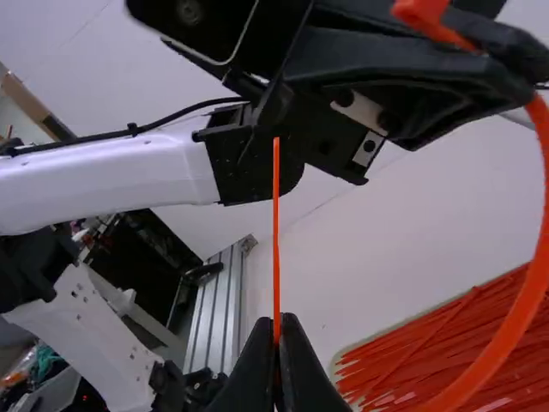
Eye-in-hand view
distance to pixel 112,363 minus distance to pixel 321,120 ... 216 millimetres
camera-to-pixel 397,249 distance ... 600 millimetres
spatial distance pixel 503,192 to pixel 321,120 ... 546 millimetres
